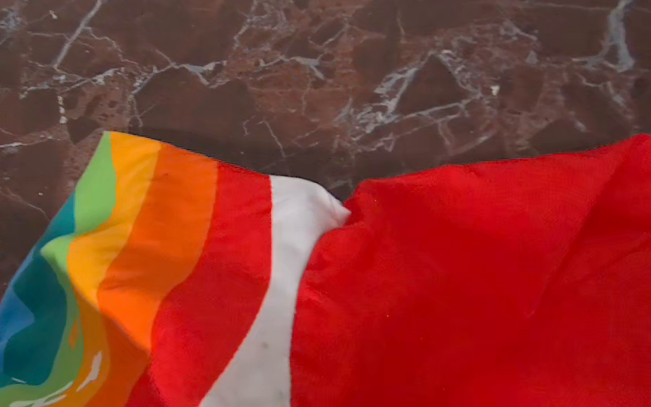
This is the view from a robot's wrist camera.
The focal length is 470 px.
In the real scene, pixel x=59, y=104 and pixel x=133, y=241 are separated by 8.0 inches, point to point.
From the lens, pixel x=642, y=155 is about 10.5 inches away.
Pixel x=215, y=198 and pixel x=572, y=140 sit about 8.2 inches from each other.
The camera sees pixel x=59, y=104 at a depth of 14.7 inches.
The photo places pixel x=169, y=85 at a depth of 14.3 inches.
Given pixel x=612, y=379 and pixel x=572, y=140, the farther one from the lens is pixel x=572, y=140.
